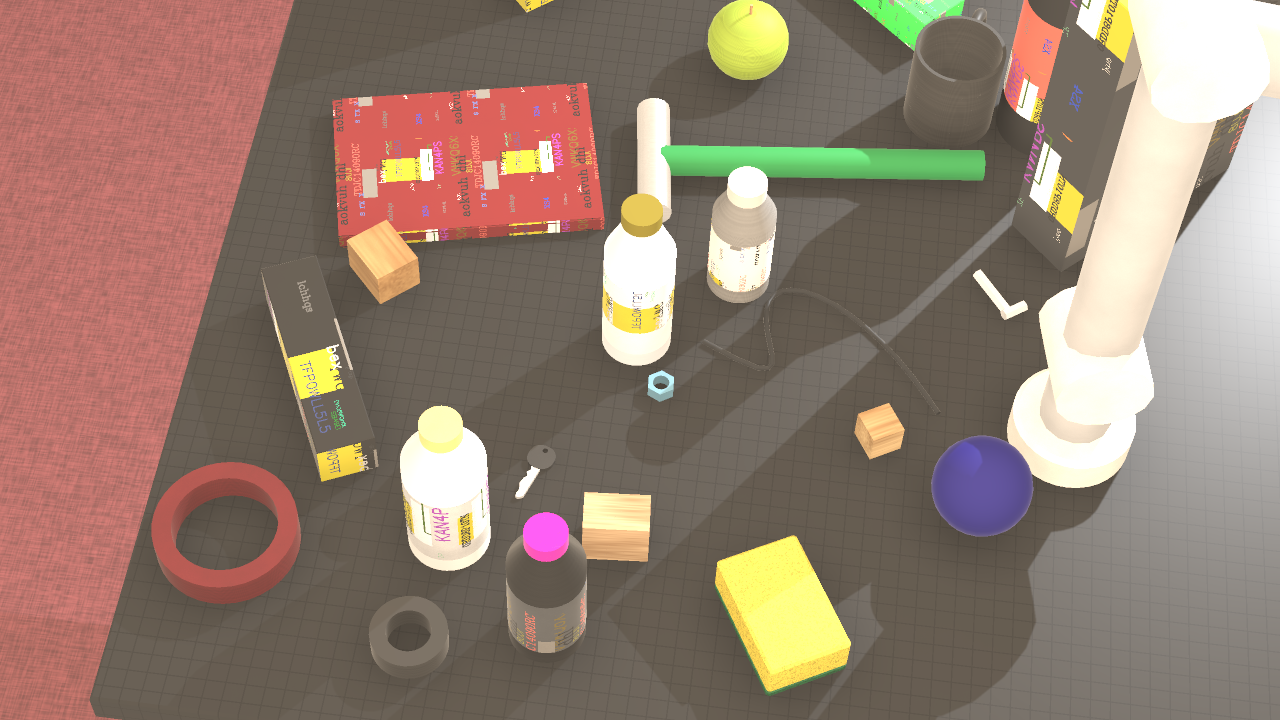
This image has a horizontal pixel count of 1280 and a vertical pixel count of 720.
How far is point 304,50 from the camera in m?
1.889

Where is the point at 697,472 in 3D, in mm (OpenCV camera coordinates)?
(43, 83, 1661)

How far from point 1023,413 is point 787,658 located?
0.903 ft

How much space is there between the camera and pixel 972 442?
160.4cm

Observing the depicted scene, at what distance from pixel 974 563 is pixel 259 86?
5.523 feet

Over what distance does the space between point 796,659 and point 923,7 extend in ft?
2.057

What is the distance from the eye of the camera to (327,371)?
1654mm

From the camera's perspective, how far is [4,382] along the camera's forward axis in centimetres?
275.0

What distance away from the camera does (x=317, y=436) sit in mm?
1621

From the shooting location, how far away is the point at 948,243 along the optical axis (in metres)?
1.791

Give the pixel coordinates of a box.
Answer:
[319, 369]

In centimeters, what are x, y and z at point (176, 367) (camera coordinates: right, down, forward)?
(-57.3, 0.9, 276.9)

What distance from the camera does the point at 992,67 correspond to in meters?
1.838

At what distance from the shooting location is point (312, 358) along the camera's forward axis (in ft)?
5.447

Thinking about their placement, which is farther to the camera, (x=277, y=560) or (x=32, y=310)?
(x=32, y=310)

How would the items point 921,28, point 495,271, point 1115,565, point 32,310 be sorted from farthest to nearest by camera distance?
1. point 32,310
2. point 921,28
3. point 495,271
4. point 1115,565

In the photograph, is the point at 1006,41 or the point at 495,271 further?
the point at 1006,41

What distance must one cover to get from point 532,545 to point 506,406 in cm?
24.0
